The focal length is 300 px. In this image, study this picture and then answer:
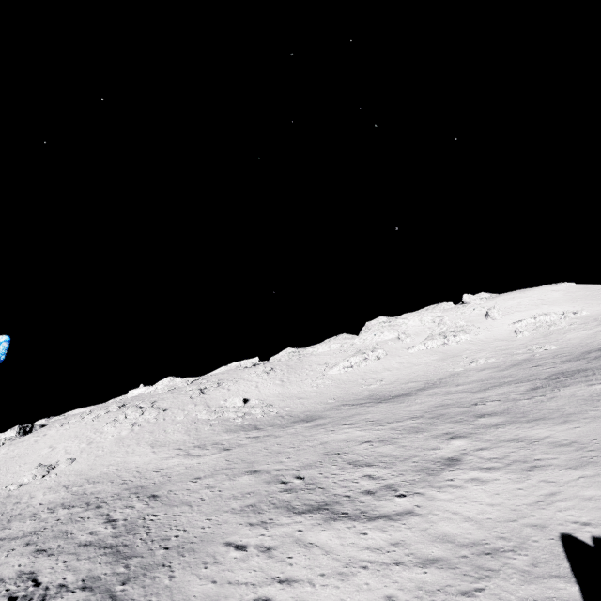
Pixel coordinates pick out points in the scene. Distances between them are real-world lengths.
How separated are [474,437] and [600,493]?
7435 millimetres

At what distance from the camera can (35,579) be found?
42.3ft

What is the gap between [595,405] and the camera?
18.2 m

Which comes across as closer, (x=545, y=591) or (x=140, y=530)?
(x=545, y=591)

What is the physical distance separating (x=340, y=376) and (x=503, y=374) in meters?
24.3

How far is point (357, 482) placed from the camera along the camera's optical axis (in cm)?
1680

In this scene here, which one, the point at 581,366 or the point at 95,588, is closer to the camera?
the point at 95,588

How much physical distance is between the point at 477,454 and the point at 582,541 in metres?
6.92

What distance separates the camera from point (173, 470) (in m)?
25.0

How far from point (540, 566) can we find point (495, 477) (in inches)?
212

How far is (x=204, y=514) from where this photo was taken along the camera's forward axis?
16.2 metres

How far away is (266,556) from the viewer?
1216 centimetres

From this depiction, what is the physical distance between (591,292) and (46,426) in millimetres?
98903

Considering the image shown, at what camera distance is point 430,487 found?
579 inches

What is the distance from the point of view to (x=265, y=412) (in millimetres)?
39656

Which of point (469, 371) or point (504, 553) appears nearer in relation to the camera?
point (504, 553)

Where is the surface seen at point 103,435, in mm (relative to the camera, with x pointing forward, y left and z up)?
(38156, 24980, -17111)

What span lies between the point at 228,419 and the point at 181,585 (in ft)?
91.9

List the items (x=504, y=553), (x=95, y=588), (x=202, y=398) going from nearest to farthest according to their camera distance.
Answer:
(x=504, y=553)
(x=95, y=588)
(x=202, y=398)

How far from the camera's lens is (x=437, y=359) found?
5025cm

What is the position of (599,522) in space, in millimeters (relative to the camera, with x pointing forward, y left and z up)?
(10180, -10132, -7523)

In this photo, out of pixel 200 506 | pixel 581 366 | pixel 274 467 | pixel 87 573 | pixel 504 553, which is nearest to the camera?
pixel 504 553

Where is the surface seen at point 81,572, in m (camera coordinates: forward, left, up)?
(12.95, 9.45, -11.71)
